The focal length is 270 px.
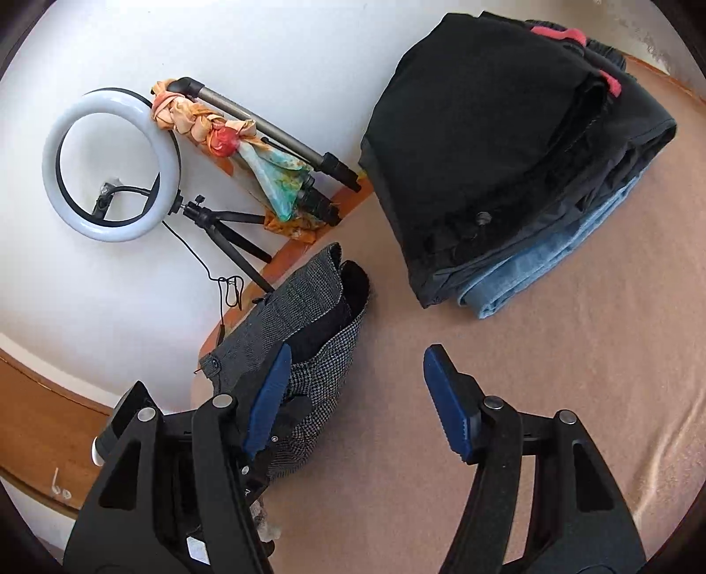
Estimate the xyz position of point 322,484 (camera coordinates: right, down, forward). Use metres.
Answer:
(-0.031, 0.200, 0.213)

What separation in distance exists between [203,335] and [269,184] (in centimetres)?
59.2

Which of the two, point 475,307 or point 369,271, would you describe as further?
point 369,271

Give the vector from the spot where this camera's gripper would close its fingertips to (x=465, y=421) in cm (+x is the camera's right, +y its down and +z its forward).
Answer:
(3.0, 0.3, -6.4)

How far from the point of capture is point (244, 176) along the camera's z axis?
33.8 cm

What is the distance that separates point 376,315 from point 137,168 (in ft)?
1.40

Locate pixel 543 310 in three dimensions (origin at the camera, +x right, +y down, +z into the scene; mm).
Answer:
(125, 20, 149)

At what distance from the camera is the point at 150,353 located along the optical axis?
747mm

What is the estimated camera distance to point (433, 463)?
15.8 cm

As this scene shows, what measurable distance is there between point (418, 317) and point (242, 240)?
0.35m

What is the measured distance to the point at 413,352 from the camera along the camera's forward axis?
8.42 inches

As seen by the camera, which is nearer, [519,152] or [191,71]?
[519,152]

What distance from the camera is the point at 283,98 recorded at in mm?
297

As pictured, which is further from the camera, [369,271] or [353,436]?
[369,271]

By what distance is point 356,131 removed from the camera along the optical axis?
34.9cm

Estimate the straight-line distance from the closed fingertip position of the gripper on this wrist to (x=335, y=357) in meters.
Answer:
0.08

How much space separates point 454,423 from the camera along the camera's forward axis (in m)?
0.07

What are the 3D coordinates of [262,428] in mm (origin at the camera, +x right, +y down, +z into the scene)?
(-28, 46, 73)

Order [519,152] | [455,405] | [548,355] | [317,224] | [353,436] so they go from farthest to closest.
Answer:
[317,224], [353,436], [548,355], [519,152], [455,405]

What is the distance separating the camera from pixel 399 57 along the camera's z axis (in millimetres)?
268

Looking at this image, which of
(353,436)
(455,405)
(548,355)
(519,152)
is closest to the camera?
(455,405)

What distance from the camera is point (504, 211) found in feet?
0.44

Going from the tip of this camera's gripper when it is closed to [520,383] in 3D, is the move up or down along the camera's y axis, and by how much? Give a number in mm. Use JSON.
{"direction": "down", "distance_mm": 29}

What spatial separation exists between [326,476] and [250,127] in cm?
36.5

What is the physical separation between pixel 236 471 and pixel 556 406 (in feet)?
0.55

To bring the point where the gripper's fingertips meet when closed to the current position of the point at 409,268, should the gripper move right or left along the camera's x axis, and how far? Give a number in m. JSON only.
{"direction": "right", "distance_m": 0.037}

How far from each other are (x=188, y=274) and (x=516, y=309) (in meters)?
0.58
